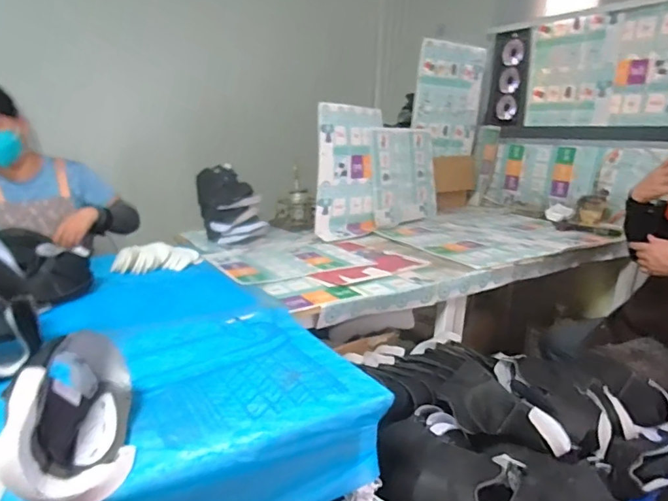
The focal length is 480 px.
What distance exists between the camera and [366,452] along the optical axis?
2.658 feet

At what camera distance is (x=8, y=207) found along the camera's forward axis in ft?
5.358

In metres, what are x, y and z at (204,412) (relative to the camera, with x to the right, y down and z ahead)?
(-0.206, 0.256, 0.720)

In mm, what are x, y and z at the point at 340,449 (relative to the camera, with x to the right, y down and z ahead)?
(9, 332, 768)

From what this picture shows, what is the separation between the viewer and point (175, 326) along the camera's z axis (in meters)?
1.063

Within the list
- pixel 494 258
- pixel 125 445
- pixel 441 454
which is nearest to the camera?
pixel 125 445

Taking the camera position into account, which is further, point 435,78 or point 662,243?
point 435,78

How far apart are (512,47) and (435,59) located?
0.473 metres

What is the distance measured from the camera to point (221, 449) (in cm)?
63.7

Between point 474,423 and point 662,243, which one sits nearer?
point 474,423

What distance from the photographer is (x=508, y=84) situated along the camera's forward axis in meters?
2.614

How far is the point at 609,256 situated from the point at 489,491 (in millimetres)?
1305

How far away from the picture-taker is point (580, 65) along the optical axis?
2.251 meters

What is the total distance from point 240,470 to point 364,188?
145.5 centimetres

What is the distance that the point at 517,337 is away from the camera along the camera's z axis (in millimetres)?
2459

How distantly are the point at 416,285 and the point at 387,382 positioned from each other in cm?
32.9

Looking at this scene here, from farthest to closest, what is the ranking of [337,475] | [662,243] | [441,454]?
[662,243], [441,454], [337,475]

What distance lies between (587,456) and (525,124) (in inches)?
71.06

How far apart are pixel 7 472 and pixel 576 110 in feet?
7.971

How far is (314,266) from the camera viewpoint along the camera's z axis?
1.508m

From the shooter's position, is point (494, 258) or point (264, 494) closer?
point (264, 494)

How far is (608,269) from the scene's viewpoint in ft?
7.065

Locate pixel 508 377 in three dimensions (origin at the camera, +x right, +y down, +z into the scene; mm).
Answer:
(458, 341, 1282)
